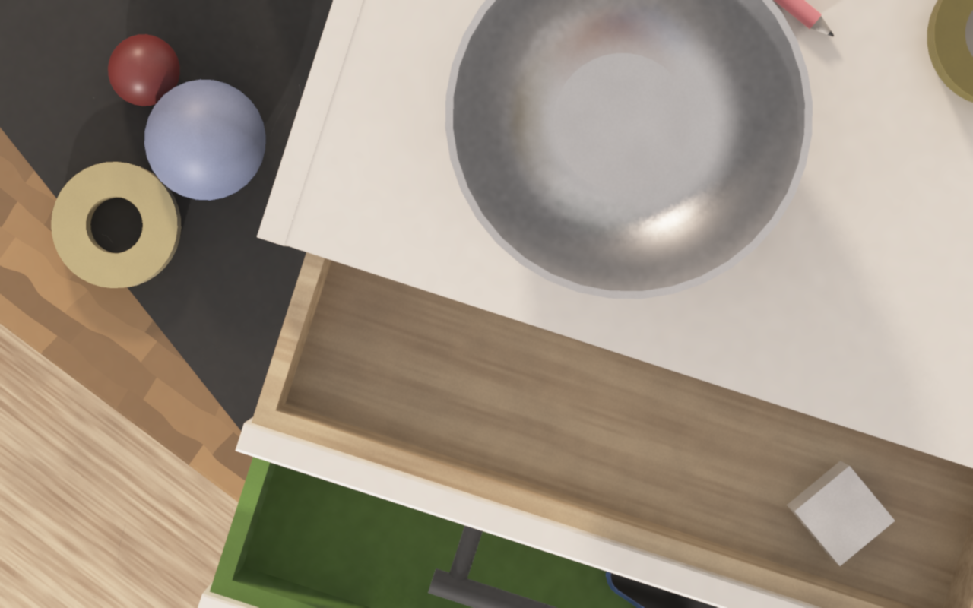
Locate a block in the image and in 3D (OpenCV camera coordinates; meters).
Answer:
(841, 512), at (0.151, 0.089, 1.173)

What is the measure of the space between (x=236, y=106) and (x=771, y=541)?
1.477 feet

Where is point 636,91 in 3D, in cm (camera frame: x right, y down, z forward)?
(6.1, -8.6, 111.4)

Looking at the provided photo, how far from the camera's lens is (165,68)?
1522 millimetres

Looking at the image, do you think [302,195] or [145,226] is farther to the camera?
[145,226]

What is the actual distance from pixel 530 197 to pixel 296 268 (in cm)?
47.1

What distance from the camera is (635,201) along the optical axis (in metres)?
1.114

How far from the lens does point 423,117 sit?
1119mm

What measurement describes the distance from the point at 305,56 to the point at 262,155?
0.233 ft

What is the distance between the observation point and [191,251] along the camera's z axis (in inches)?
61.35

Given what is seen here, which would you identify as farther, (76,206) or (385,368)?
(76,206)

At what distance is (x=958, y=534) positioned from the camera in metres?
1.204

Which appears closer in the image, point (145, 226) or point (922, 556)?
point (922, 556)

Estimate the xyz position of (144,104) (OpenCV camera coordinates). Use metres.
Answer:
(-0.190, -0.111, 1.533)

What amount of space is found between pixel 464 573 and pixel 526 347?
0.345ft

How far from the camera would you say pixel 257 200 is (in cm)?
155.8

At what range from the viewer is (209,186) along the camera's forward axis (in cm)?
150.4

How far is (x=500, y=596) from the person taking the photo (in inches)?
45.90
